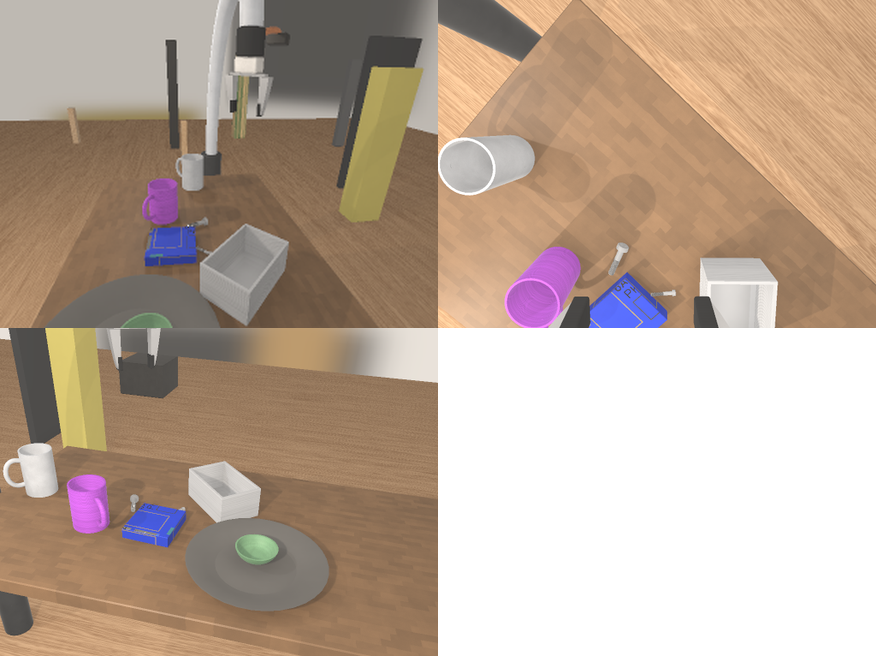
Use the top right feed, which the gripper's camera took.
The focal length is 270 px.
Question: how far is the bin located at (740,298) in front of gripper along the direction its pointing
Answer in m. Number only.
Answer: 0.266

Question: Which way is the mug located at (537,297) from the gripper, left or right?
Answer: left

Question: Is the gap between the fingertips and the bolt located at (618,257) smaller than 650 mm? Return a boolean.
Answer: true

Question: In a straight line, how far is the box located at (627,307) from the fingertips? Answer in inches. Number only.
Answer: 12.2

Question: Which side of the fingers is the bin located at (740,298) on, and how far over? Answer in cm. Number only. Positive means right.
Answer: 14.4

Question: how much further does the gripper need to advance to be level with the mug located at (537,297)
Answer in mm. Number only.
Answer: 233

